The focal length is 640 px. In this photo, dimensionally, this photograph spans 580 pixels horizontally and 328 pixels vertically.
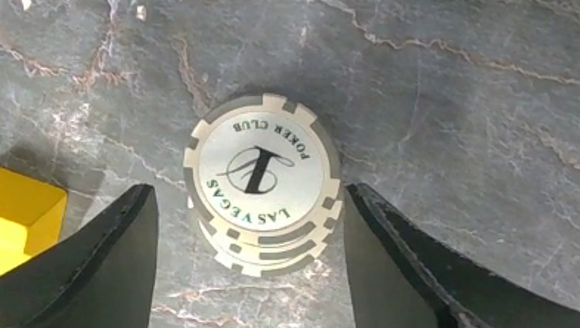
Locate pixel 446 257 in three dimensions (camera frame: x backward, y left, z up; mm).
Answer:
(-100, -24, -14)

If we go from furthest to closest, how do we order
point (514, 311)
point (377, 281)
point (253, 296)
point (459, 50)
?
1. point (253, 296)
2. point (459, 50)
3. point (377, 281)
4. point (514, 311)

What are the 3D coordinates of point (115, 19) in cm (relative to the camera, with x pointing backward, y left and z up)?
(-16.1, 4.5, 3.7)

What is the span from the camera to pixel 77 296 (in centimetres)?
8.2

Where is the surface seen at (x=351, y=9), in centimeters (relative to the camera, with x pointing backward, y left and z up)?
(-15.5, -1.5, 3.8)

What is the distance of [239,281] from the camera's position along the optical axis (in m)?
0.18

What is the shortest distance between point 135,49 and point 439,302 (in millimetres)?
112

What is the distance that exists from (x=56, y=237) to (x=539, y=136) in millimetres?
132

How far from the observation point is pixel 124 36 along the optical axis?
6.40 inches

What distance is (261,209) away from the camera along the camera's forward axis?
0.16m

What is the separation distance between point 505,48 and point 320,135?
1.94 inches

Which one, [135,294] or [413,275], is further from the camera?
[135,294]

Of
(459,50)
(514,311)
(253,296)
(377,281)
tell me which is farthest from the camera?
(253,296)

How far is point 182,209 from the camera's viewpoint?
17.8cm

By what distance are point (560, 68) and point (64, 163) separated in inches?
5.21

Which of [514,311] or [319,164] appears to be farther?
[319,164]

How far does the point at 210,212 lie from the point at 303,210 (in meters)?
0.03

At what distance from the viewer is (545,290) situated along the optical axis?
0.576 feet

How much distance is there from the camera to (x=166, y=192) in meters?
0.18

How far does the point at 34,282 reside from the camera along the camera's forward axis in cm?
8.7

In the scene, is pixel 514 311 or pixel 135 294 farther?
pixel 135 294

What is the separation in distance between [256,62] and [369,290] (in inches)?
2.72

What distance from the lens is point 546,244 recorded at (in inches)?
6.74
